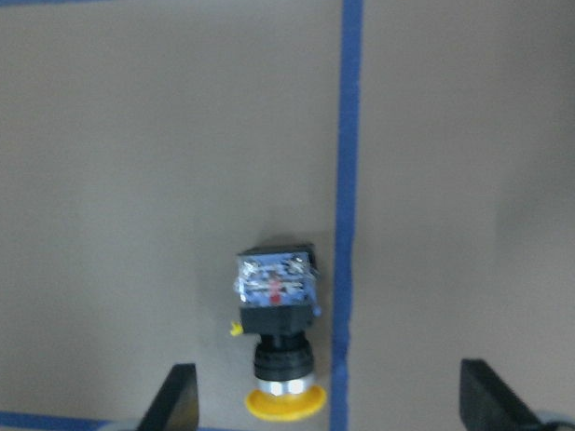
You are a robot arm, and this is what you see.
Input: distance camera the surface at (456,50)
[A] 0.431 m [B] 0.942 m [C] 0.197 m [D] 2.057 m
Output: [C]
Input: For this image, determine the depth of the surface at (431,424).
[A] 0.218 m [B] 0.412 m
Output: [A]
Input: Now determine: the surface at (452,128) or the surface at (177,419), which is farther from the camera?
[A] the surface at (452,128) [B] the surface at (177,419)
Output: [A]
